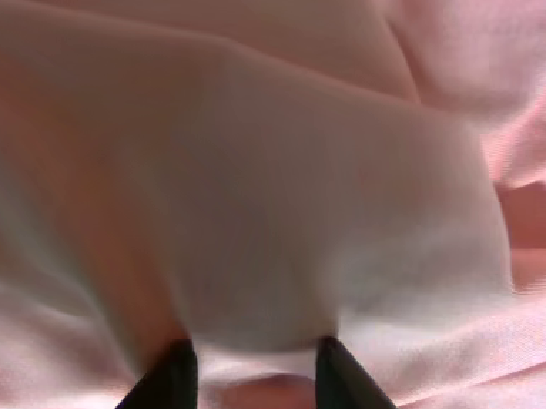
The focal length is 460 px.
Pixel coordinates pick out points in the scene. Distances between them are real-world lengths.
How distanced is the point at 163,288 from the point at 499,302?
0.230 ft

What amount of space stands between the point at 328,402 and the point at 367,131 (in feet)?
0.168

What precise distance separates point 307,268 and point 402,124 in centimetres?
3.3

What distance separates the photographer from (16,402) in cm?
10.0

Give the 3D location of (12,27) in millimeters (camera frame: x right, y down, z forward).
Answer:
(-47, -32, 82)

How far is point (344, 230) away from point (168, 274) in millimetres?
36

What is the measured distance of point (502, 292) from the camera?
0.322 feet

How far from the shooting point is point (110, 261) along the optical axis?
0.300ft

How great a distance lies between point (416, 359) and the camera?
0.102m

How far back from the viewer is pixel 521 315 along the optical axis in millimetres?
100

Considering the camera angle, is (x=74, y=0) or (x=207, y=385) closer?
(x=74, y=0)

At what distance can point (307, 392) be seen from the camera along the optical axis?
0.346 ft

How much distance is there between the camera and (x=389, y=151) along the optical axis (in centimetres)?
8.9

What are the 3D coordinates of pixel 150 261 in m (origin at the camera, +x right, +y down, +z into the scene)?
(-0.025, 0.011, 0.092)

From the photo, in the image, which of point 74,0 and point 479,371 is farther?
point 479,371

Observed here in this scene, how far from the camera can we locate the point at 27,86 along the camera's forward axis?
0.085 m

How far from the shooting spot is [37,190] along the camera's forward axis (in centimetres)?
8.8

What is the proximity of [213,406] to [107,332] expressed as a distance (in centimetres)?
3.0

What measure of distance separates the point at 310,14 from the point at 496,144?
1.75 inches

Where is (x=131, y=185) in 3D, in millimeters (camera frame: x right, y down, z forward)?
(-27, -4, 89)
